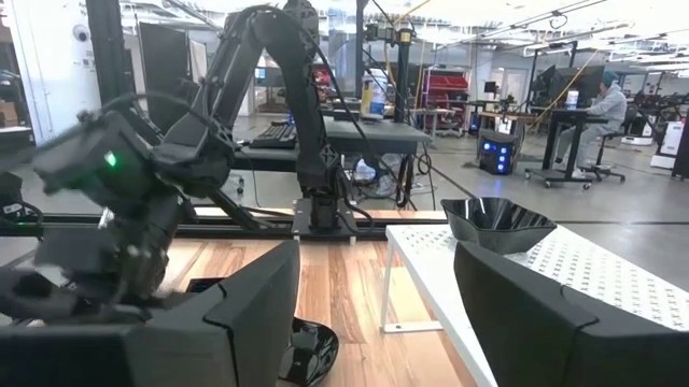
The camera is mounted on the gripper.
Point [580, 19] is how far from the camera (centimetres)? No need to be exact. 454 cm
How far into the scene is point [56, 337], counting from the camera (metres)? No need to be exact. 0.03 m
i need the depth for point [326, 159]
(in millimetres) 633 mm
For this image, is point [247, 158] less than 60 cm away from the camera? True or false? false
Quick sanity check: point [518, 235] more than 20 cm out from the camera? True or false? true
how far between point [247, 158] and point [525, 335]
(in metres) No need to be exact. 1.22 m
